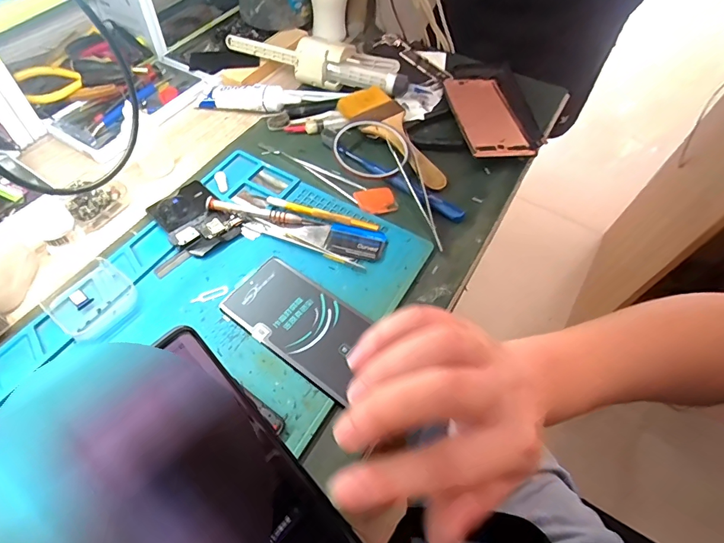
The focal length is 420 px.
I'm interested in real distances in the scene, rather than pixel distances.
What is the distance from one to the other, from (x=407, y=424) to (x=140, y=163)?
407mm

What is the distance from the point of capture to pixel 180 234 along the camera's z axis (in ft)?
1.265

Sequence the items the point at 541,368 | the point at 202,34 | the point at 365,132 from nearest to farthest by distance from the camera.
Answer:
1. the point at 541,368
2. the point at 365,132
3. the point at 202,34

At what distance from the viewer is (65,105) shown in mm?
475

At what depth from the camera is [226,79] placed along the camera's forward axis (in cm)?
53.1

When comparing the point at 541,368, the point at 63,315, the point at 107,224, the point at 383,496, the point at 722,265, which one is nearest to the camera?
the point at 383,496

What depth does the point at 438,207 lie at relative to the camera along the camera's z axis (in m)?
0.430

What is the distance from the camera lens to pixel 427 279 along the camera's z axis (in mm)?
391

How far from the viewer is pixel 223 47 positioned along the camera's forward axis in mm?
553

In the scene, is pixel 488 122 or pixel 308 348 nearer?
pixel 308 348

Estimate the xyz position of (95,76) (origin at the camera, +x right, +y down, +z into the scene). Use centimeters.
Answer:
(-32.4, -23.8, 48.3)

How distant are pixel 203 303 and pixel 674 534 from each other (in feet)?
4.366

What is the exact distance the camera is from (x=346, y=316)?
0.355 metres

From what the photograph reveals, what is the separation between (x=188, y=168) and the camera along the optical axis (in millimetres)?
451

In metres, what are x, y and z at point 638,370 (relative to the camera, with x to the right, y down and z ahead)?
(0.183, 0.066, 0.298)

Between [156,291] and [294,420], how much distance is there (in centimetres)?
16.9

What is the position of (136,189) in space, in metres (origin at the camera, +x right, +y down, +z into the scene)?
(-0.240, -0.086, 0.424)

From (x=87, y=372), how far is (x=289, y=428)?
0.164 meters

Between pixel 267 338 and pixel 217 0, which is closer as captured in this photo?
pixel 267 338

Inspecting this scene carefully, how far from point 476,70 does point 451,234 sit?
299 millimetres

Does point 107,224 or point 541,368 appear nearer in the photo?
point 541,368

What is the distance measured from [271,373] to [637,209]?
1.353 m

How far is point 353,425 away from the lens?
0.174m
